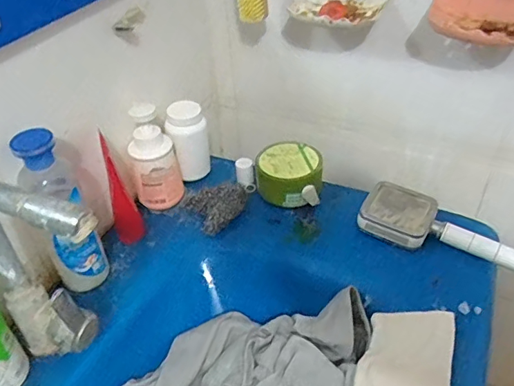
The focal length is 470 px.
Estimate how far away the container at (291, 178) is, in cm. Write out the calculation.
Edge pixels: (255, 173), (322, 173)
True size ≈ 10.7 cm
Apparent size = 322 - 255 = 67 px
Distance from the camera = focal length × true size / apparent size = 470 × 10.7 / 67 = 75.1 cm
